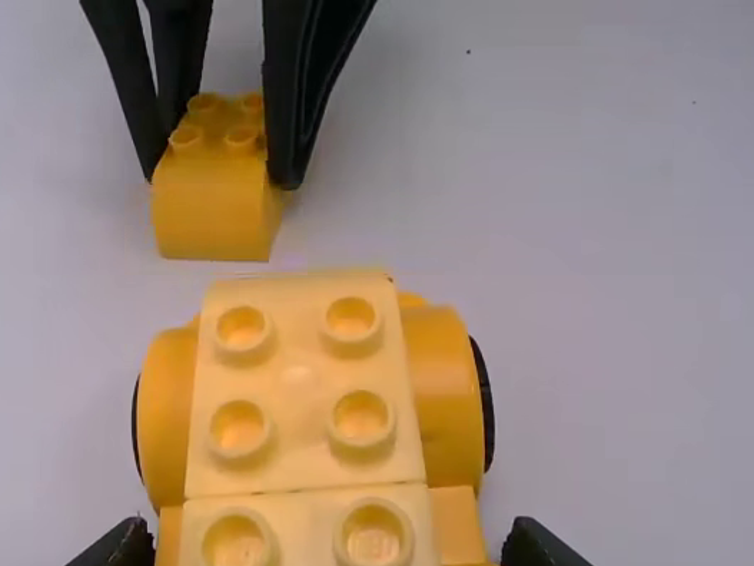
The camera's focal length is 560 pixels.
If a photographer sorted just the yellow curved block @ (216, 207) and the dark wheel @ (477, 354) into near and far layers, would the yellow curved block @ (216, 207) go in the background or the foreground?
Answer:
The background
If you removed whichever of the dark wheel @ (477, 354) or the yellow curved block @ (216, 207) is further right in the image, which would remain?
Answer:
The yellow curved block
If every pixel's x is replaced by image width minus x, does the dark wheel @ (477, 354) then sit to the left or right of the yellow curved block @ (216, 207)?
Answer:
Left
